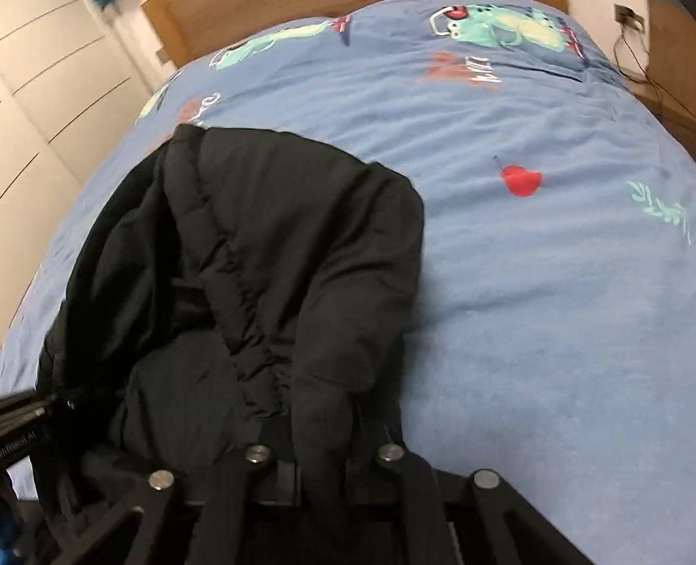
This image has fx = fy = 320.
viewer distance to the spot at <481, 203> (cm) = 23
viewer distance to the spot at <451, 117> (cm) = 31
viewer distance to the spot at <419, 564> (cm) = 4
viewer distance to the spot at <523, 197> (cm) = 22
